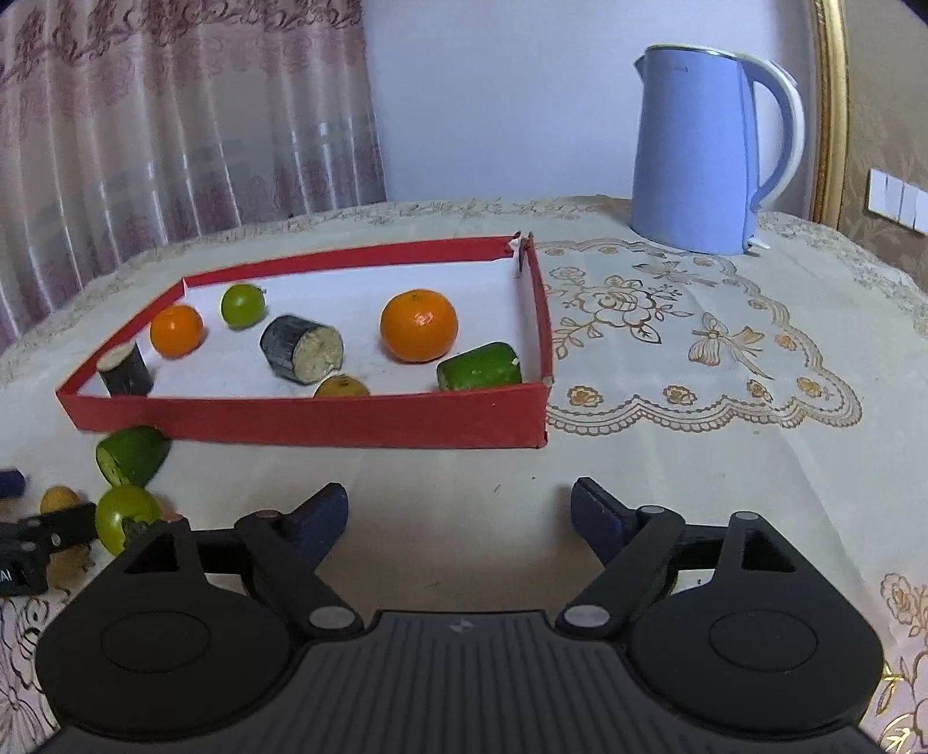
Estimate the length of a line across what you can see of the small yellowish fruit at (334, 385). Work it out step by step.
True size ≈ 2.2 cm
Endpoints: (317, 385), (364, 385)
Size in the image = 364 - 317 = 47 px
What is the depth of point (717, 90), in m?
0.294
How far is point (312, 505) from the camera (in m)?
0.111
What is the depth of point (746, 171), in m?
0.332
